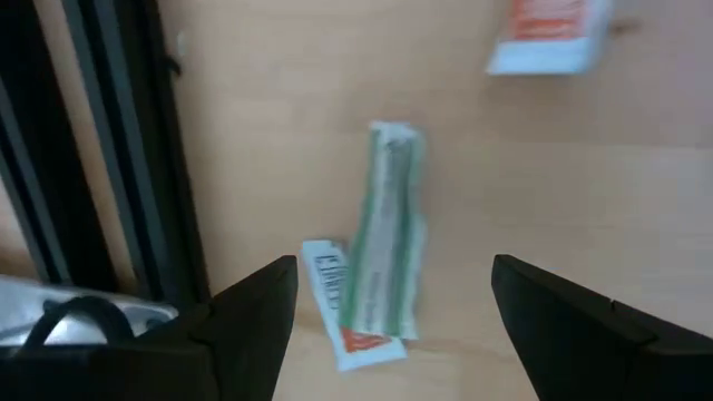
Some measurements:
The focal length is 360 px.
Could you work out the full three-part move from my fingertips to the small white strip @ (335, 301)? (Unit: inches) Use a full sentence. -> The arm brings its fingertips to the small white strip @ (335, 301) by translating the gripper 0.8 inches to the left, 1.6 inches down and 1.5 inches forward.
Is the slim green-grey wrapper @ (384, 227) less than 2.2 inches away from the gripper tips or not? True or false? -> true
